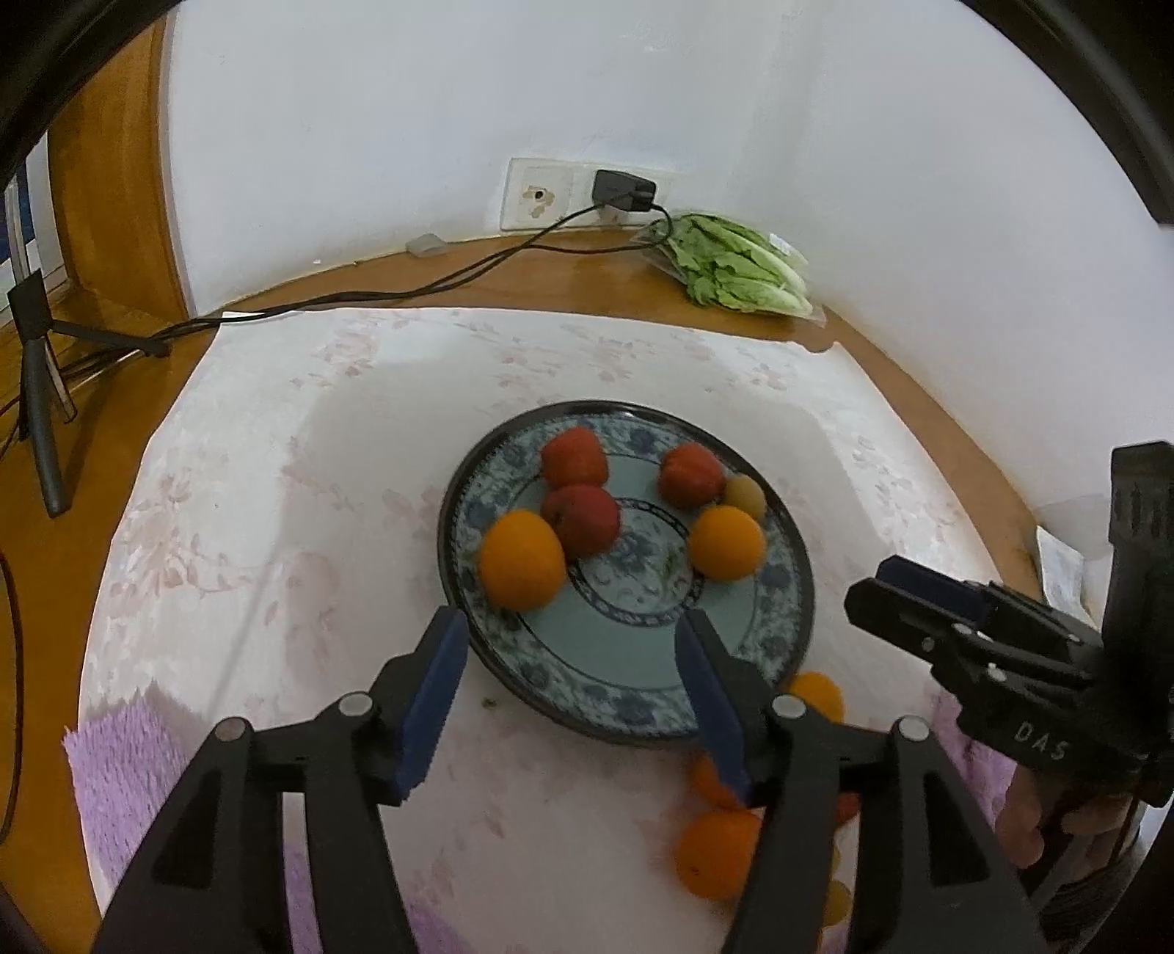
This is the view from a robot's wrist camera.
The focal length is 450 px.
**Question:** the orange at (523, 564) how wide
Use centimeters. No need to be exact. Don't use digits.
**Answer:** Three centimetres.

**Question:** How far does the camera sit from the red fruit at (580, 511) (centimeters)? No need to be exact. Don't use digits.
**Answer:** Eighteen centimetres.

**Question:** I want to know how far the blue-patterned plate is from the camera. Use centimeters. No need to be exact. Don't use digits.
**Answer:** Seventeen centimetres.

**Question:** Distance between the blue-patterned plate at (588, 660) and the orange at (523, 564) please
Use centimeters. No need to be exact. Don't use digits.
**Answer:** Five centimetres.

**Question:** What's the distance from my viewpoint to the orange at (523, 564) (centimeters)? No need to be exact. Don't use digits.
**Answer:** Sixteen centimetres.

